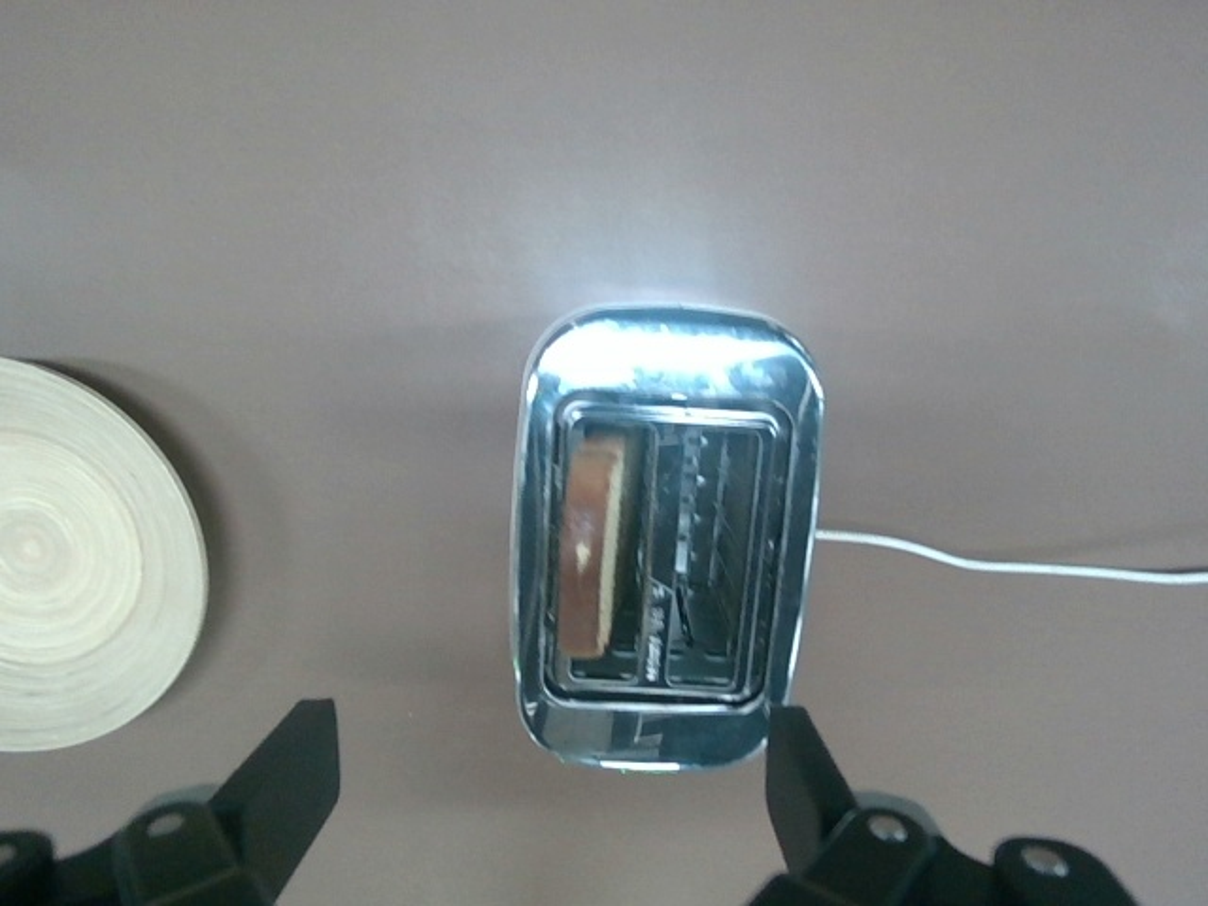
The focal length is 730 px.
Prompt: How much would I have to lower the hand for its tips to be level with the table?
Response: 0.393 m

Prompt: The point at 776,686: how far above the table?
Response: 0.180 m

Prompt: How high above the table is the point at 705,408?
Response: 0.184 m

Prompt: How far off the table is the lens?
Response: 0.544 m

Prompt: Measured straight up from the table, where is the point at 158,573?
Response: 0.026 m

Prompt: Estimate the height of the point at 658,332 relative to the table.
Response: 0.183 m

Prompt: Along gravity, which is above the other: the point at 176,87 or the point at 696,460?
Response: The point at 696,460

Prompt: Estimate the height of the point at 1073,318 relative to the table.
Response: 0.000 m

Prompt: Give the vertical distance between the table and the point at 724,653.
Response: 0.167 m

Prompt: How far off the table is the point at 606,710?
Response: 0.182 m

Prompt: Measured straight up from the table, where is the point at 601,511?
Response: 0.222 m

